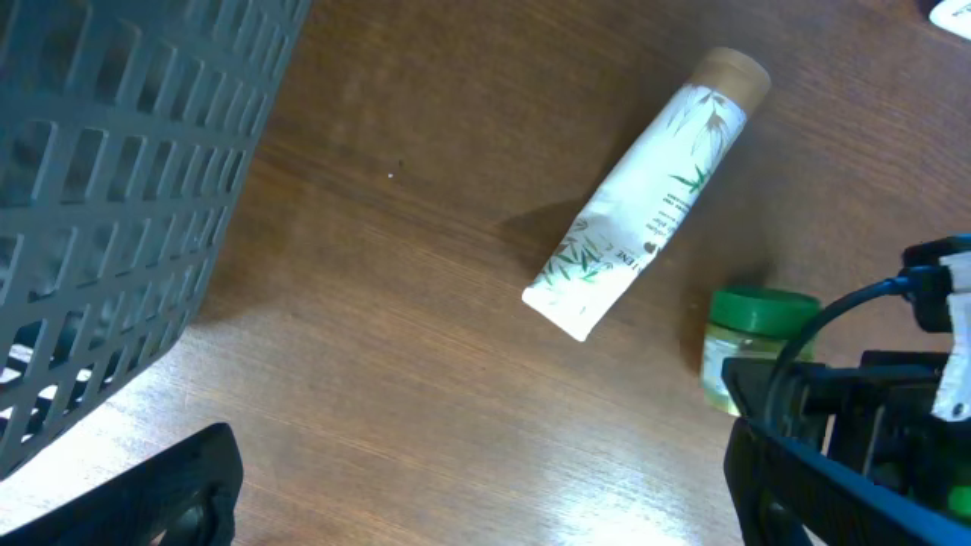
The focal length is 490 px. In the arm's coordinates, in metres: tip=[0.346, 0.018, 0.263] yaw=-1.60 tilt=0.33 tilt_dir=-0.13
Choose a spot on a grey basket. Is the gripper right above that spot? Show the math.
Grey basket: at (140, 78)
Going straight down, the gripper lands at: (472, 273)
Error right in the picture: about -0.124 m
Error up in the picture: about 0.092 m
Picture right, in the arm's axes = (cos(yaw), sin(yaw)) = (cos(-1.60), sin(-1.60)) = (-0.029, -1.000)
Picture up, in the arm's axes = (-sin(yaw), cos(yaw)) = (1.000, -0.029)
Move = error right * picture right + error up * picture up = -0.124 * (-0.029, -1.000) + 0.092 * (1.000, -0.029) = (0.096, 0.121) m
Target = tip + move = (0.346, 0.018) + (0.096, 0.121) = (0.442, 0.139) m
Length of the move = sqrt(0.096^2 + 0.121^2) = 0.154 m
Lined up (within 0.02 m)? 0.154 >= 0.02, so no
